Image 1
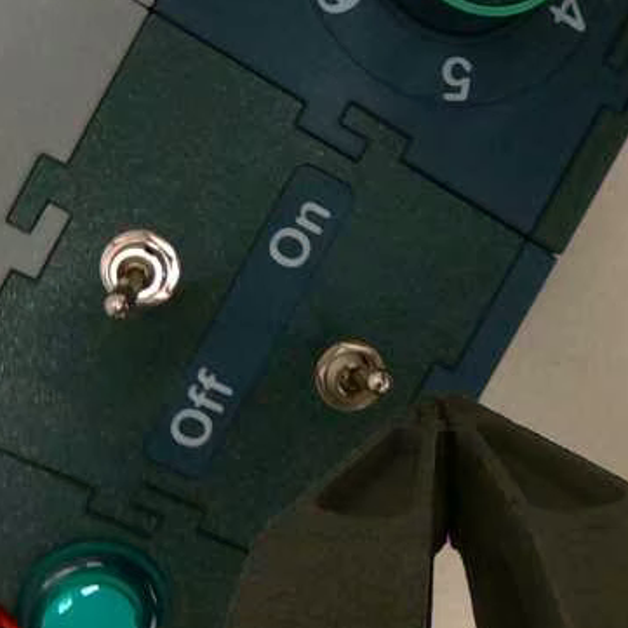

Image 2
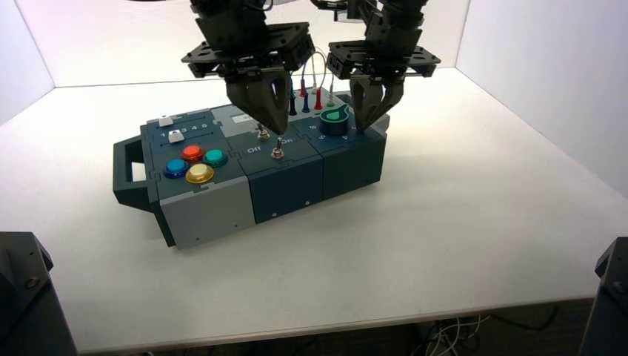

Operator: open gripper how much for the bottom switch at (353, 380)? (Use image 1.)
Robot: 1.7 centimeters.
